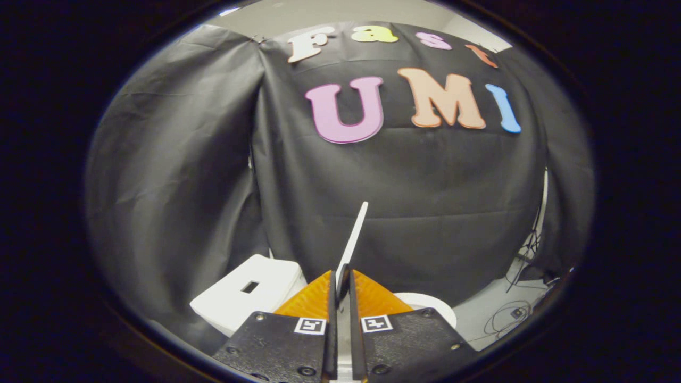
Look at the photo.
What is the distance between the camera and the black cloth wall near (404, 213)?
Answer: 55.8 cm.
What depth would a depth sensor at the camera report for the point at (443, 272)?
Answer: 53.8 cm.
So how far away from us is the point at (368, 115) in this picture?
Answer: 56.0 cm.
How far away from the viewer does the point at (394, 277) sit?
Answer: 58.0 cm.
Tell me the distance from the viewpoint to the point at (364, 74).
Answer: 54.4 cm.
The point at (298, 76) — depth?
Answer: 60.4 cm.
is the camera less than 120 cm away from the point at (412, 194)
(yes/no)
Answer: Yes.
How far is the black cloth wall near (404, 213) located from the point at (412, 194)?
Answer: 7.6 cm.
